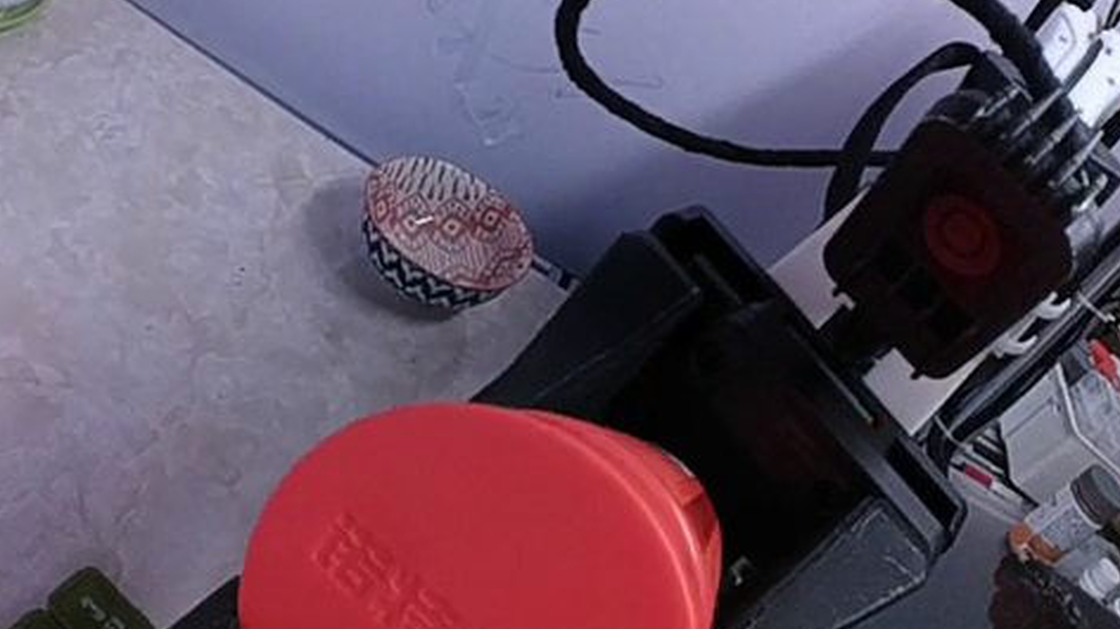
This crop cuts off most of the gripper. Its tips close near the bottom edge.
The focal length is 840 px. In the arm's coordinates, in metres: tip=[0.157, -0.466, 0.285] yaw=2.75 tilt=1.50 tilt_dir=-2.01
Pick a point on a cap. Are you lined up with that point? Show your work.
Cap: at (478, 601)
Going straight down, the gripper lands: below the image
Offset right in the image ≈ -0.024 m
Offset up in the image ≈ -0.009 m, ignoring height (the point only appears above the landing spot because of the viewpoint)
Image right, in the arm's axes = (cos(yaw), sin(yaw)) = (cos(2.75), sin(2.75)) = (-0.924, 0.382)
Image up, in the arm's axes = (-sin(yaw), cos(yaw)) = (-0.382, -0.924)
Move = offset right × image right + offset up × image up = -0.024 × (-0.924, 0.382) + (-0.009) × (-0.382, -0.924) = (0.026, -0.001) m
Goal = tip + move = (0.157, -0.466) + (0.026, -0.001) = (0.183, -0.467) m
Length of the move = √(0.026² + (-0.001)²) = 0.026 m
Lined up (within 0.02 m)? 0.026 ≥ 0.02, so no
